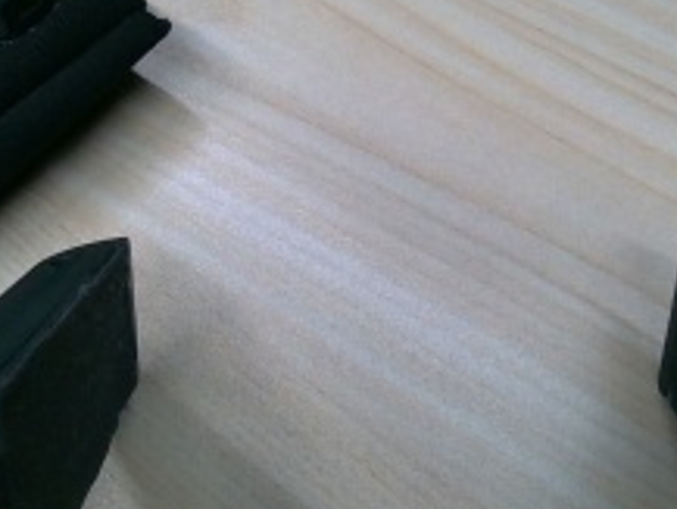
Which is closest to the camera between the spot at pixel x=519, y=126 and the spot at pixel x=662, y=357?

The spot at pixel x=662, y=357 is closest.

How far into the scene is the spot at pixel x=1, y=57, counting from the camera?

I'd say 11.1 centimetres.

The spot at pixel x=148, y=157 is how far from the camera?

That's 12.3 centimetres.

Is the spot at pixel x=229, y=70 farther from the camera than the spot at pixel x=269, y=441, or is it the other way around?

The spot at pixel x=229, y=70 sits farther back.

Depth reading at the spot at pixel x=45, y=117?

That's 11.5 centimetres.

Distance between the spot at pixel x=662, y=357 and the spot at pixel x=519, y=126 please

It comes to 4.8 centimetres.

